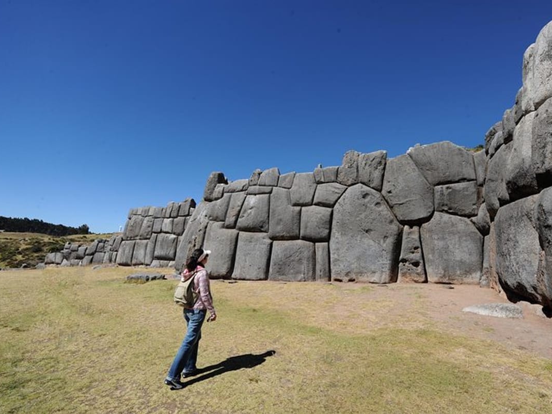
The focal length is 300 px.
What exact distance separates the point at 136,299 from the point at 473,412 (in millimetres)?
7272

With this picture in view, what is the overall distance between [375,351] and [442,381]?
0.92m

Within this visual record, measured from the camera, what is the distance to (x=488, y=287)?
6.85 meters

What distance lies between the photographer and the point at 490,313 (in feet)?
16.0

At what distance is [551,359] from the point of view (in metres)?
3.22

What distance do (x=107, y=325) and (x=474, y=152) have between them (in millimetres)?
9683

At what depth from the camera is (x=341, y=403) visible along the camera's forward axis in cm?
262

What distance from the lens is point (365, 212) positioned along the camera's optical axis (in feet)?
28.7

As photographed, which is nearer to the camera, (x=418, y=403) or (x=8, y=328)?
(x=418, y=403)

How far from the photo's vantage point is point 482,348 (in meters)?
3.63

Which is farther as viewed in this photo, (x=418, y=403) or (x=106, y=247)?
(x=106, y=247)

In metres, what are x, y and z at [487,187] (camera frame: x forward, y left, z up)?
(6.88, -5.06, 0.46)

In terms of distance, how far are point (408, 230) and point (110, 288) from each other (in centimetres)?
908

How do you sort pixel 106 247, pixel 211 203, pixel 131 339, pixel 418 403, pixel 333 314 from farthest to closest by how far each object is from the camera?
pixel 106 247
pixel 211 203
pixel 333 314
pixel 131 339
pixel 418 403

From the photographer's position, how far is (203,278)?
346 centimetres

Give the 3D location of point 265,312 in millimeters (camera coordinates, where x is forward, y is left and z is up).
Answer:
(6017, 208, -2135)

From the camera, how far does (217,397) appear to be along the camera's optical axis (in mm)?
2849

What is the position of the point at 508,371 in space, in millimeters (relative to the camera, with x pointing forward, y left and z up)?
(3020, -2442, -1725)

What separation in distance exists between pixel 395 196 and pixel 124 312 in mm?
7435

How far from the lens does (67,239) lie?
36.6 meters

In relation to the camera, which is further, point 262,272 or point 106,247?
point 106,247

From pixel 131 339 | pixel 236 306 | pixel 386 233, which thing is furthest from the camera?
pixel 386 233

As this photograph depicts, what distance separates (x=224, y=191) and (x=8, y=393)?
9452mm
